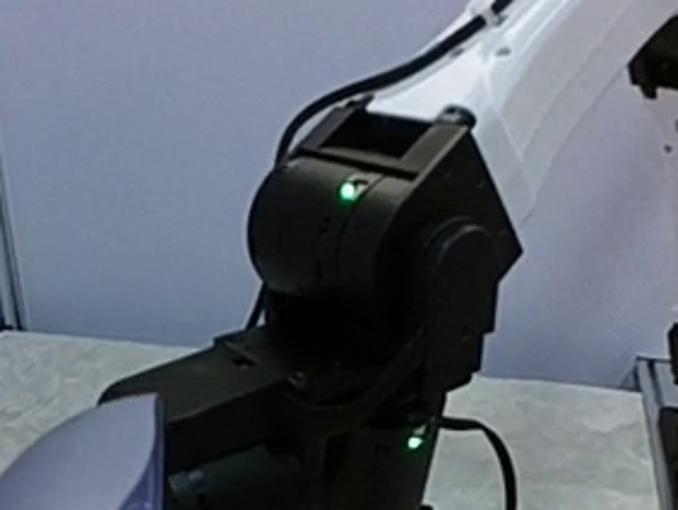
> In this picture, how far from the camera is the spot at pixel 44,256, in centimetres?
93.9 centimetres from the camera.
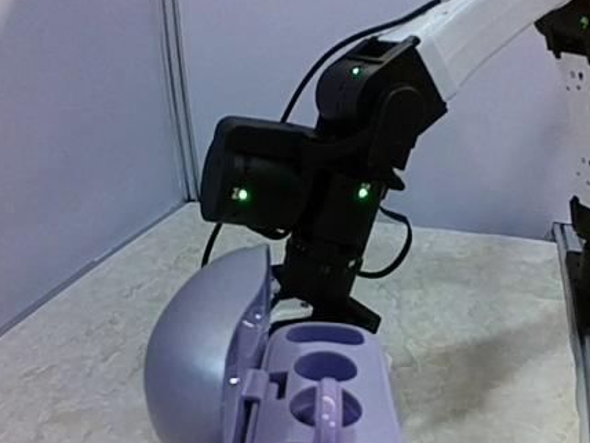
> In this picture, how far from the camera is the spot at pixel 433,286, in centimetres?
60.6 centimetres from the camera.
